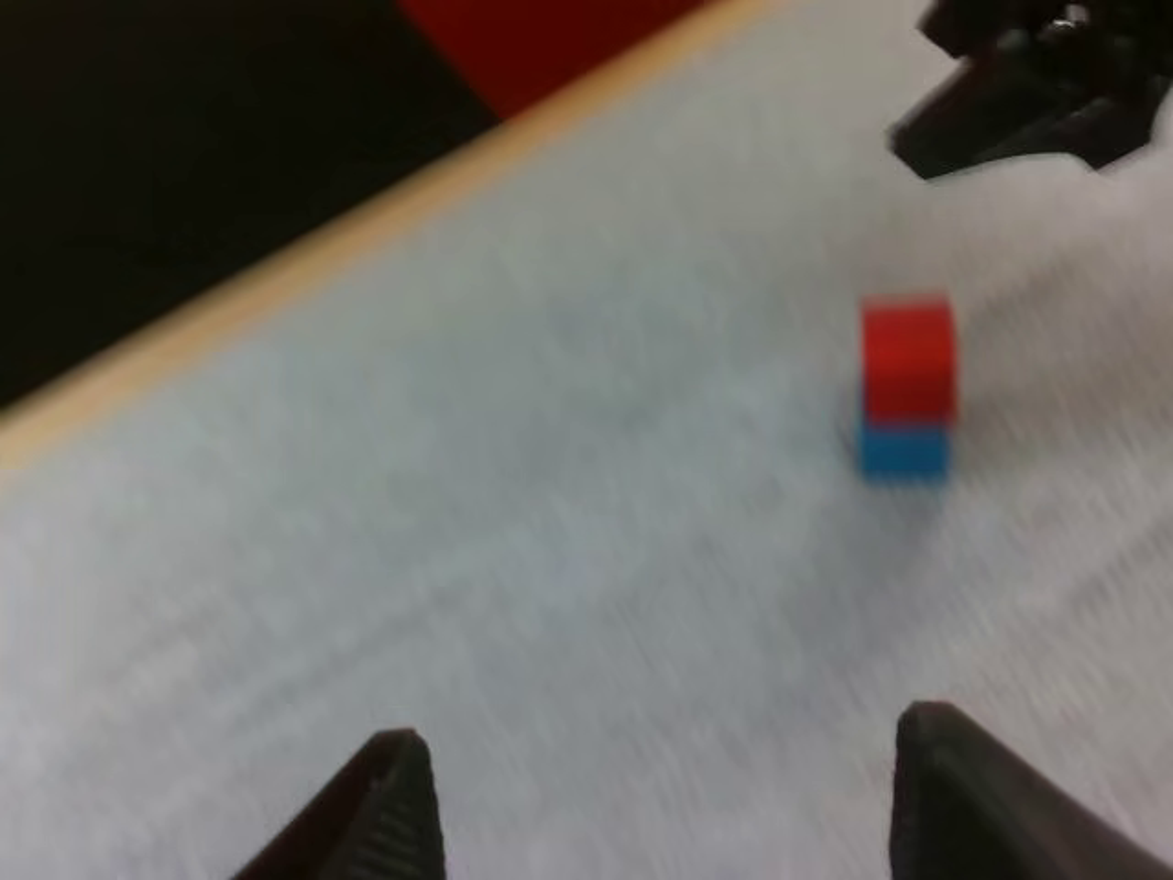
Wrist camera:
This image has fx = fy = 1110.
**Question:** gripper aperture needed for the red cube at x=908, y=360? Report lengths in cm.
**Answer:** 3.8

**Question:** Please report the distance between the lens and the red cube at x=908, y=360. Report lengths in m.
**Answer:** 0.488

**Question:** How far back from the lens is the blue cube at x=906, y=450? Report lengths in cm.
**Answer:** 51.7

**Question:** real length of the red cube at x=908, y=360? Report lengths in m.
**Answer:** 0.058

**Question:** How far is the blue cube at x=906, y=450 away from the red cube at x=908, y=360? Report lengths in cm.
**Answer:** 4.9

